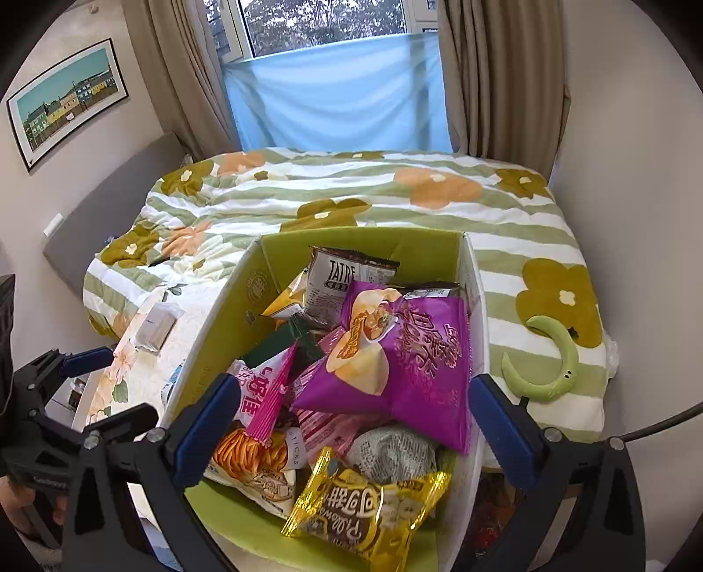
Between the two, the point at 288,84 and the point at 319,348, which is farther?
the point at 288,84

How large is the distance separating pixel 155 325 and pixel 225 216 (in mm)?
742

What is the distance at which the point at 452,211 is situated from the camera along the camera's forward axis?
2.525 ft

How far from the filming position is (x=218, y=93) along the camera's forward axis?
3.452 feet

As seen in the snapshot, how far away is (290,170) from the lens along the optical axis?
1.060 meters

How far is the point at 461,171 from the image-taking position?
2.984 ft

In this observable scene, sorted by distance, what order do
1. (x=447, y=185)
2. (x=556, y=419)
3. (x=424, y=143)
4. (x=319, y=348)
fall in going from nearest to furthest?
(x=319, y=348)
(x=556, y=419)
(x=447, y=185)
(x=424, y=143)

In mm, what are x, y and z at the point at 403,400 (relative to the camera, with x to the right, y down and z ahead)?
(35, 69, 177)

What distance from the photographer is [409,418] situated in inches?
7.07

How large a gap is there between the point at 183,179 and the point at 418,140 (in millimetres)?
1262

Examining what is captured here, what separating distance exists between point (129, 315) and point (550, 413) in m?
1.311

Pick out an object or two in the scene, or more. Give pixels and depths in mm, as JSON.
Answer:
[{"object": "green box", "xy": [229, 317], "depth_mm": 276}, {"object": "purple chip bag", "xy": [396, 357], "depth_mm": 174}]

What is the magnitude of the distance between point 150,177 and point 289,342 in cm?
158.1

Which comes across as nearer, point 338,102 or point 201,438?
point 201,438

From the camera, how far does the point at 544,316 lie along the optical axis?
1.608 feet

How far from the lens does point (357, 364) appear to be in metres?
0.179

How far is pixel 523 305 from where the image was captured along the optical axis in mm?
535

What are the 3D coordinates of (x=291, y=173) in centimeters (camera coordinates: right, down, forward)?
(-26.9, -55.0, 104.8)
